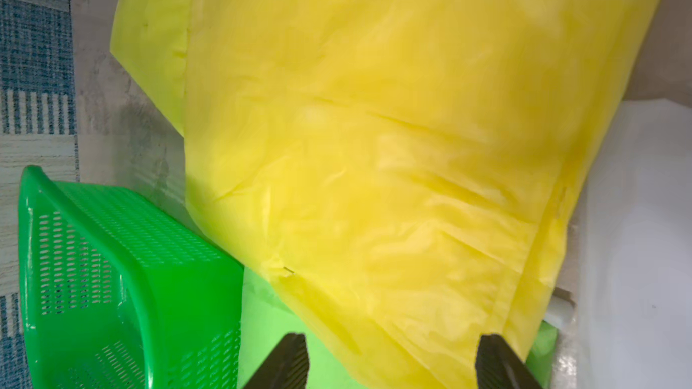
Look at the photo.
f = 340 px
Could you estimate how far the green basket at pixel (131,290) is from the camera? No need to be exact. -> Around 0.22 meters.
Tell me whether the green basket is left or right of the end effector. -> Left.
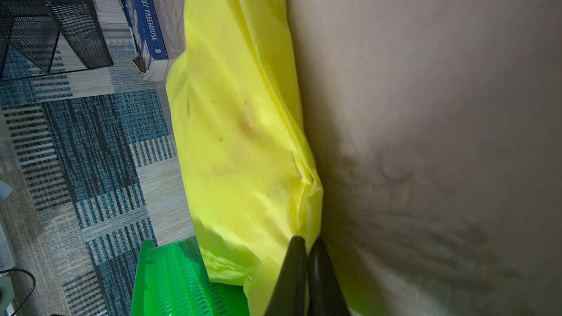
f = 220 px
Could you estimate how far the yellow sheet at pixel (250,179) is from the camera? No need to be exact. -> Around 0.12 meters.
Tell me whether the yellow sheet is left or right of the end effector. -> Left.
